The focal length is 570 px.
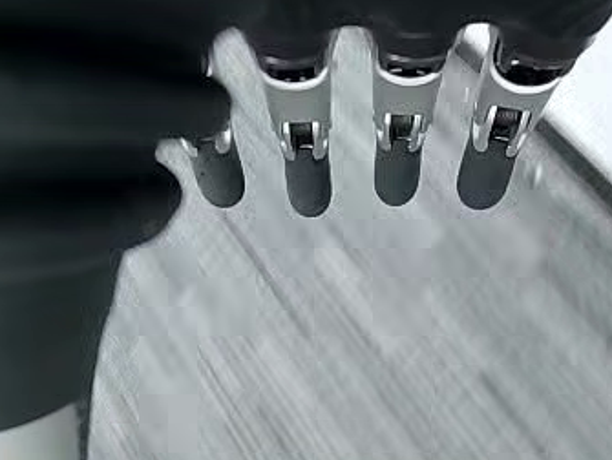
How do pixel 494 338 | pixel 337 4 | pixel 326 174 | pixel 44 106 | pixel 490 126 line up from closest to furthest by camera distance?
pixel 44 106 < pixel 337 4 < pixel 490 126 < pixel 326 174 < pixel 494 338

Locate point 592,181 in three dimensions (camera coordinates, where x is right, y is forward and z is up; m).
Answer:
(0.304, 0.650, 0.048)

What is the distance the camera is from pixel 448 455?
61.8 cm

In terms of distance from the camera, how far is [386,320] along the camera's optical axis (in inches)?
27.25

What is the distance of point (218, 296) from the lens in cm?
80.2

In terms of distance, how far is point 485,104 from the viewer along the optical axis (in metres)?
0.153

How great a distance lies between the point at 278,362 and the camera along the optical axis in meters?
0.735

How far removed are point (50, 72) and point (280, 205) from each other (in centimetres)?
74.8

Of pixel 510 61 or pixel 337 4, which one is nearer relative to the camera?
pixel 337 4

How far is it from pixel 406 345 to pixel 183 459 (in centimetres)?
34.8

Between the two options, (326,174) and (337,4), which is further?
(326,174)

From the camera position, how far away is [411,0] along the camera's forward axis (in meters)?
0.089

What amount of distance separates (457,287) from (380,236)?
0.378 feet

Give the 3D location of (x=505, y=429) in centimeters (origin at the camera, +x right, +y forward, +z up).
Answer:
(21.4, 60.5, -21.4)

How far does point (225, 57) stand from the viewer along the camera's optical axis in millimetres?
905

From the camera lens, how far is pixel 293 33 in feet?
0.336

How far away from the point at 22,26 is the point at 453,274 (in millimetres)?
660

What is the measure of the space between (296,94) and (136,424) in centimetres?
77.0

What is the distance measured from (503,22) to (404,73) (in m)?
0.043

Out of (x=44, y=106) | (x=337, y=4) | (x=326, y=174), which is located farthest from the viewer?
(x=326, y=174)

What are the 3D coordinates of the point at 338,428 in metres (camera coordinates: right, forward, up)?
(0.039, 0.677, -0.240)

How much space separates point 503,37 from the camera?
112 mm

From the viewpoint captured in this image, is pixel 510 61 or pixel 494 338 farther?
pixel 494 338
